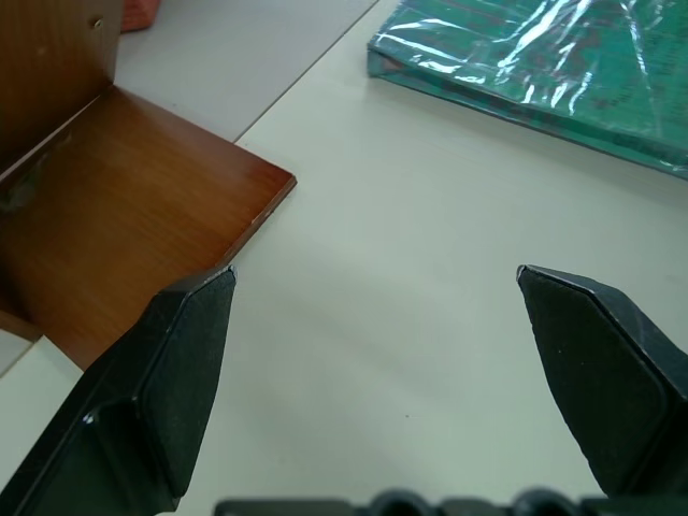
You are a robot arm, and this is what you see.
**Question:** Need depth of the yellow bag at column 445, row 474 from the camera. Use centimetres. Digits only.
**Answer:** Not found.

**Question:** How far from the camera would you say the surface at column 552, row 88 is (centimetres)? Digits only.
**Answer:** 27.3

**Question:** Estimate the distance between the camera and the surface at column 638, row 317. Use centimetres. Digits only.
**Answer:** 7.0

